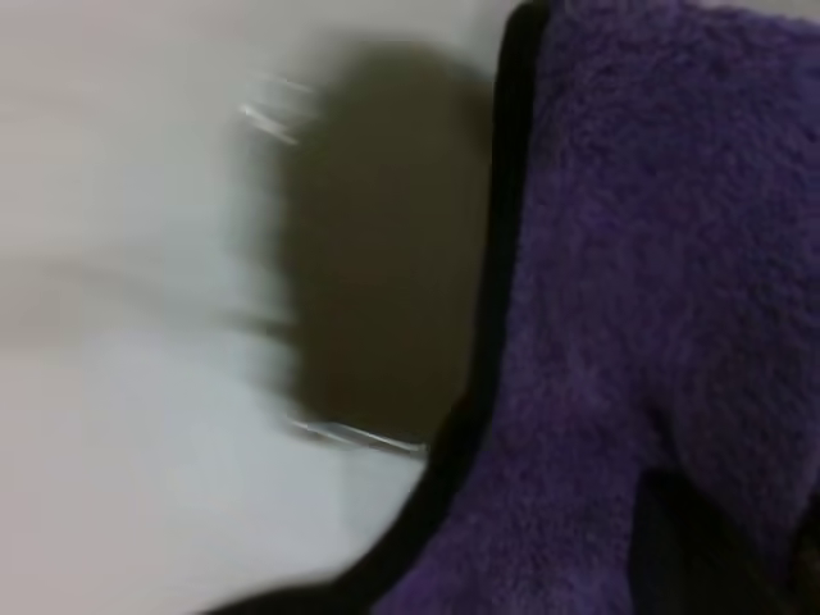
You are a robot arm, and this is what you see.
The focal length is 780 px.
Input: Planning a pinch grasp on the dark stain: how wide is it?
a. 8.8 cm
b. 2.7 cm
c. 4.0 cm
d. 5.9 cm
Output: c.
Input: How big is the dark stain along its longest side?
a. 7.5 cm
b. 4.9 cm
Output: a.
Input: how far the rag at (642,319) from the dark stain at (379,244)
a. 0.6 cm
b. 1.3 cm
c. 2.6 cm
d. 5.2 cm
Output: d.
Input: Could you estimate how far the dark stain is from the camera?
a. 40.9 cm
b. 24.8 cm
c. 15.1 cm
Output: c.
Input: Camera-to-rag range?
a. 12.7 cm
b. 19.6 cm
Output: a.
